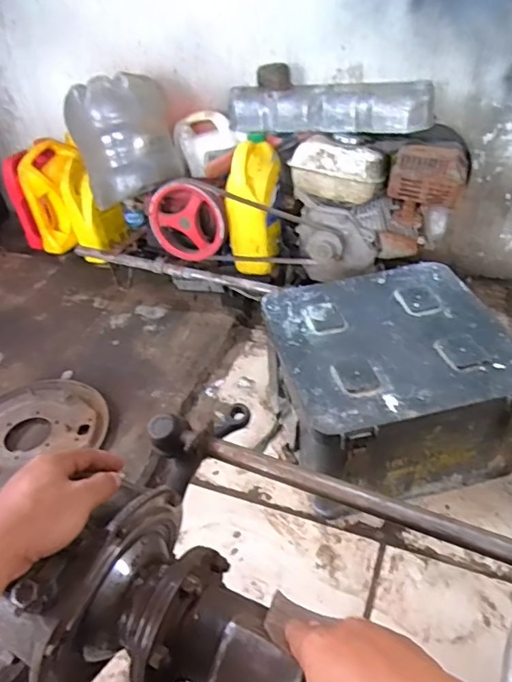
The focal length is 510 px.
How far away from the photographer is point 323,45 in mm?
1063

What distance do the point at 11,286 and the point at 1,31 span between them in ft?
2.12

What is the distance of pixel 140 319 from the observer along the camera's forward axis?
1257mm

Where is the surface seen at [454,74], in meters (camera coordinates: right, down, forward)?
(0.398, -0.535, 1.028)

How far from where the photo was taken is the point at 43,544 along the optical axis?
372mm

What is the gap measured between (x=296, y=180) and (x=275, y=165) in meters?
0.09

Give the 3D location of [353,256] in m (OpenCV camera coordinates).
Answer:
(0.208, -0.180, 1.089)

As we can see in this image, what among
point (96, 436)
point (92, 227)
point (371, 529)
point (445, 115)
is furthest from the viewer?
point (92, 227)

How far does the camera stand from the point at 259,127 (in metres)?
1.13

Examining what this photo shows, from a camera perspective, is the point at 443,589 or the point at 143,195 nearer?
the point at 443,589

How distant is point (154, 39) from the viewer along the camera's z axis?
3.726ft

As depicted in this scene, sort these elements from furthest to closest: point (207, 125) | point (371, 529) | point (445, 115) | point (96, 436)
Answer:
point (207, 125) → point (445, 115) → point (96, 436) → point (371, 529)

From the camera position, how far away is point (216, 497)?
0.87 meters

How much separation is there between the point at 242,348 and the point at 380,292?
36.1cm

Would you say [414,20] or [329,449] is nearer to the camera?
[329,449]

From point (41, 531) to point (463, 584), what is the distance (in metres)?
0.63

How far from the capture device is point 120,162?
115.1 cm

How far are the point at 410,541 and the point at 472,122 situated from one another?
0.84 metres

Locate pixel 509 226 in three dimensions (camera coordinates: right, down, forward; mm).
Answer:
(588, -265, 1189)

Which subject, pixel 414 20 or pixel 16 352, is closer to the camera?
pixel 414 20

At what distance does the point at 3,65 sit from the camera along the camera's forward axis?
1.22 meters

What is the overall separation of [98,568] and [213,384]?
682mm

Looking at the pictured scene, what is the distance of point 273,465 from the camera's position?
20.44 inches
